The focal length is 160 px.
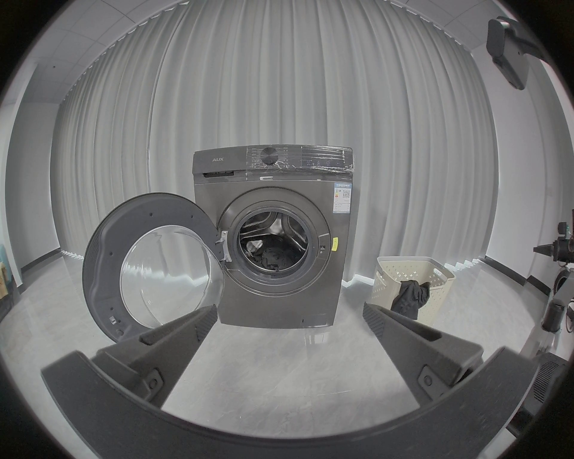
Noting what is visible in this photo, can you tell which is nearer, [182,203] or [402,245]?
[182,203]

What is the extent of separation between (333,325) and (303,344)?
207 millimetres

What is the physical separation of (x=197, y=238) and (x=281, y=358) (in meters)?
0.620

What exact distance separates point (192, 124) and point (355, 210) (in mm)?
1229

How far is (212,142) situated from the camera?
912mm

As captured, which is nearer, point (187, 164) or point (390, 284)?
point (390, 284)

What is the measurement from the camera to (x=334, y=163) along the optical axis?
50.5cm

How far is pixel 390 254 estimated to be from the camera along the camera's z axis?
1.044 m

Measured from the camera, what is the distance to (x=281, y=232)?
890 millimetres

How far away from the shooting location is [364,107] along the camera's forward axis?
770mm

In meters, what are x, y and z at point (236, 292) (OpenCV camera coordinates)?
(-0.229, 0.293, 0.659)

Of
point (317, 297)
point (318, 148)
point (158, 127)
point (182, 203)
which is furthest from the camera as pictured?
point (158, 127)

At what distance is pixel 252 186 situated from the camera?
1.754 ft

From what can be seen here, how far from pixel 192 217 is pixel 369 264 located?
1195 mm

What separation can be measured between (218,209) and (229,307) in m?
0.481

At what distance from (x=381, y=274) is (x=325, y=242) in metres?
0.347

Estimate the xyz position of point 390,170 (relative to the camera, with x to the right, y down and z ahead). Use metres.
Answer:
(0.701, -0.390, 0.884)

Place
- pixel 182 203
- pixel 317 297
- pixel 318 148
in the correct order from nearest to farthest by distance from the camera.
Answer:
pixel 182 203 < pixel 318 148 < pixel 317 297

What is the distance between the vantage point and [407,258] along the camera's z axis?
73.0 cm

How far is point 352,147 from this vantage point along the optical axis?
2.890 ft

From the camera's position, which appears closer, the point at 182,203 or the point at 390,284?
the point at 182,203

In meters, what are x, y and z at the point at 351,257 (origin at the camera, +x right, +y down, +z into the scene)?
(0.467, 0.212, 1.062)

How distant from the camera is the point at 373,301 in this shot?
0.719 m
